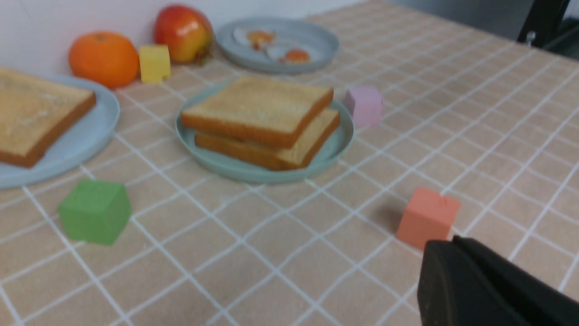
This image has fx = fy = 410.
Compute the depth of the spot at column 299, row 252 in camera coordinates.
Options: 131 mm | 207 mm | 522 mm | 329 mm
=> 329 mm
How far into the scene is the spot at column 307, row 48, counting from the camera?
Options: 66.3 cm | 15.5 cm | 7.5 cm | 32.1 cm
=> 66.3 cm
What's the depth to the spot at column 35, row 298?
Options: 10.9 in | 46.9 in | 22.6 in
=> 10.9 in
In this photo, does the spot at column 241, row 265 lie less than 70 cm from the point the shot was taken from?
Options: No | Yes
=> Yes
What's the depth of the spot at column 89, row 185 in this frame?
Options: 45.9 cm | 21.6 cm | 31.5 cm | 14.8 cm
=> 31.5 cm
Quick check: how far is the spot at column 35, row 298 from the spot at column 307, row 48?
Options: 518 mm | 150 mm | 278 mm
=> 518 mm
